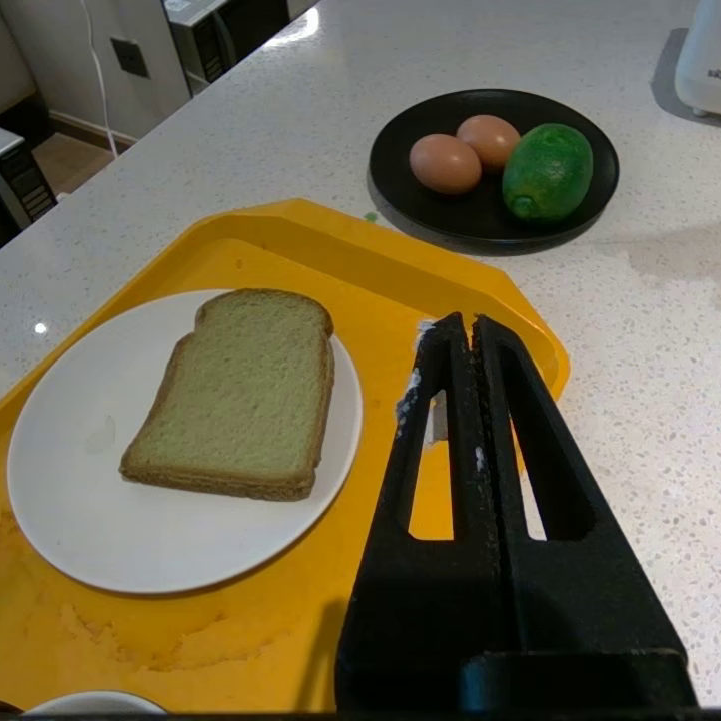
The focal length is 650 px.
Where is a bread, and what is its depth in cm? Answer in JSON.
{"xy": [232, 392], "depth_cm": 38.8}
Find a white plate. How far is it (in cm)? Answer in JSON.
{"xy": [98, 520], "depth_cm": 35.6}
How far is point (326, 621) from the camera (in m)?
0.333
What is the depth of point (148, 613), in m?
0.336
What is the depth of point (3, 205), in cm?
158.3
